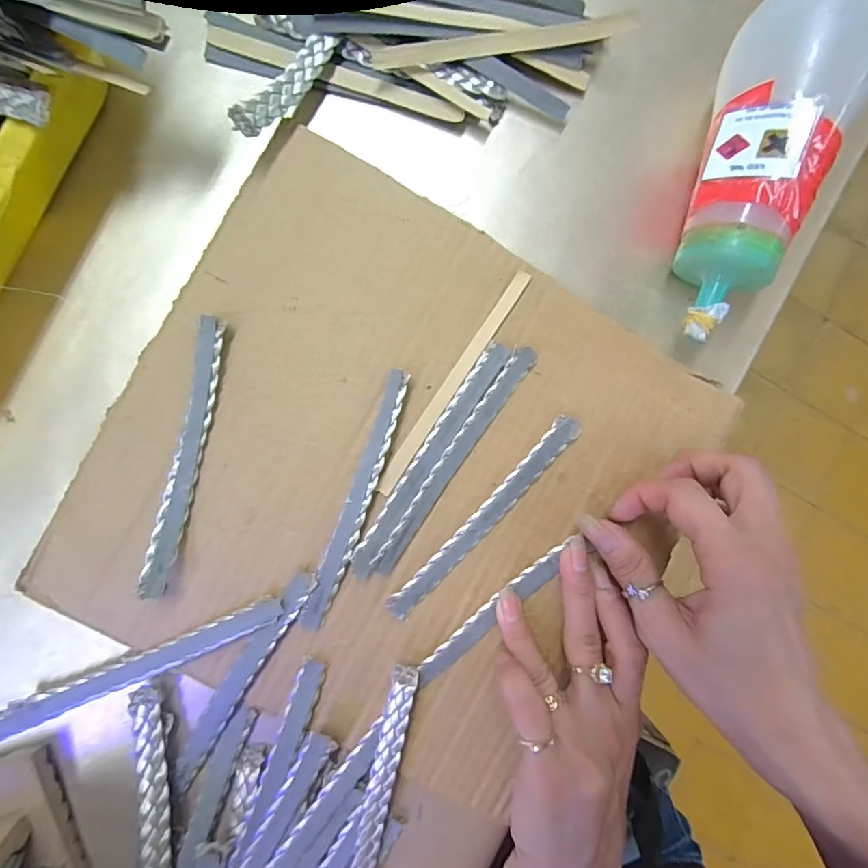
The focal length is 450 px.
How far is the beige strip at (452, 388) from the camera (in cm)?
23.0
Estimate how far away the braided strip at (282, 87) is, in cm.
21.8
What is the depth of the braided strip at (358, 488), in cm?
22.6
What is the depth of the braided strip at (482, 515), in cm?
23.3
